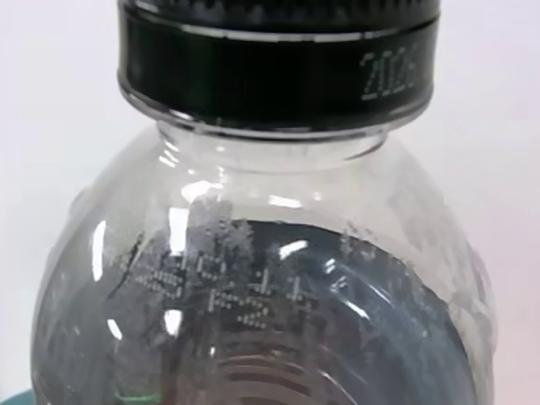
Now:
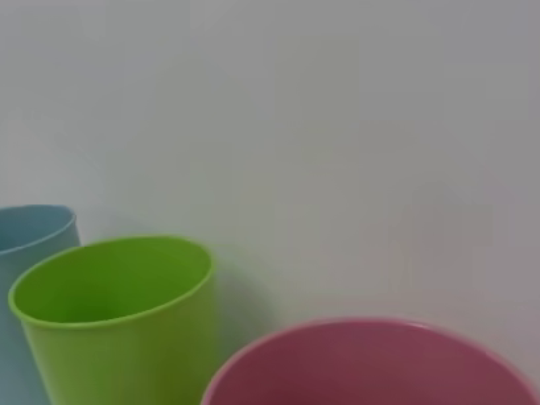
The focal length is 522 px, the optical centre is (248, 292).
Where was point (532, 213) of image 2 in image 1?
out of view
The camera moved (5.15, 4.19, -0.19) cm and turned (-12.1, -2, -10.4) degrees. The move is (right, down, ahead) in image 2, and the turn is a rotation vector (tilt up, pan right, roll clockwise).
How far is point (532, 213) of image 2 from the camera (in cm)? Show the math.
In image 1: out of view, so can't triangulate
Depth by eye ≈ 30.6 cm
